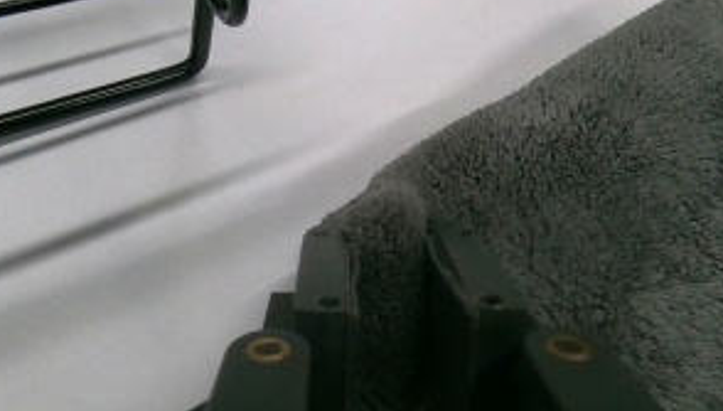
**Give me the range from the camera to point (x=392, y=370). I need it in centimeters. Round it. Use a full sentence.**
The depth of point (x=392, y=370) is 9 cm.

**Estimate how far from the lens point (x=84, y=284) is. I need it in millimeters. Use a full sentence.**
Point (x=84, y=284) lies at roughly 98 mm from the camera.

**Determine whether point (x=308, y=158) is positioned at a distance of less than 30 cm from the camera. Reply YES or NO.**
YES

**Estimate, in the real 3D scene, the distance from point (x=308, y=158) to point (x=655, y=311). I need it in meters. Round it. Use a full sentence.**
From point (x=308, y=158) to point (x=655, y=311) it is 0.08 m.

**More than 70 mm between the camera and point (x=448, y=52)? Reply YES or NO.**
YES

